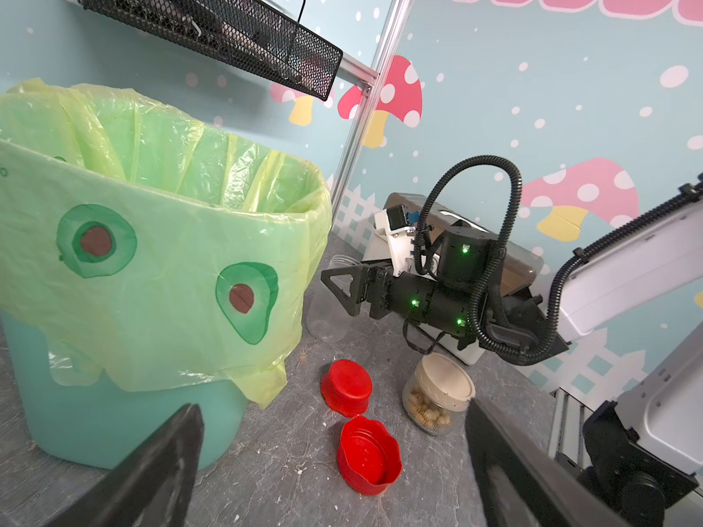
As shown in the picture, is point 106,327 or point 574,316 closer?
point 106,327

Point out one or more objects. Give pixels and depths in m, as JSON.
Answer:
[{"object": "squat jar", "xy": [439, 396], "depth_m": 0.403}]

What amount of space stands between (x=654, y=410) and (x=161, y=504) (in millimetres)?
455

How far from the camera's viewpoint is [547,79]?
623 mm

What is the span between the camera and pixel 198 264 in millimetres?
151

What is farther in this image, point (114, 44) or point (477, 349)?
point (477, 349)

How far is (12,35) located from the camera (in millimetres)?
341

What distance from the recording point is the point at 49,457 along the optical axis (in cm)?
23.7

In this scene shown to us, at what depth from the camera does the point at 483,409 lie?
0.09m

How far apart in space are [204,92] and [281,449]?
584 mm

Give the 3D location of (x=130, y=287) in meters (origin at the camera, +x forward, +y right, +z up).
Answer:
(0.143, -0.113, -0.012)

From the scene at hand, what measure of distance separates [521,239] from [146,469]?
0.76 metres

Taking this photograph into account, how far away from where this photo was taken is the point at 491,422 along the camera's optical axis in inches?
3.38

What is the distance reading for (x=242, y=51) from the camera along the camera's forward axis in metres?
0.41

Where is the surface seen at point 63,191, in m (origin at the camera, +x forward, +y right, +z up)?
(0.127, -0.134, 0.031)

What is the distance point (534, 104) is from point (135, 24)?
0.71 m

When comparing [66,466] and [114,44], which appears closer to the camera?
[66,466]

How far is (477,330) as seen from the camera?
1.116 ft
